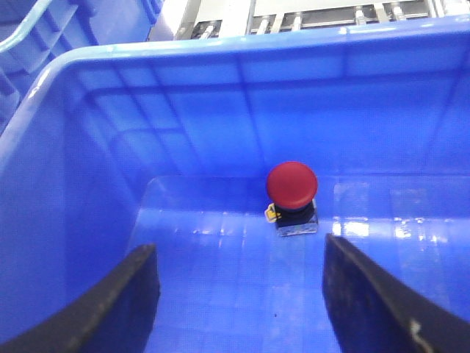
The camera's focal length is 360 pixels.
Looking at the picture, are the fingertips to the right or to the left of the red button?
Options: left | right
left
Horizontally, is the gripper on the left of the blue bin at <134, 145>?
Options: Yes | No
No
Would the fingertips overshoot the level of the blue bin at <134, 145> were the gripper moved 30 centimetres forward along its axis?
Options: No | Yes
Yes
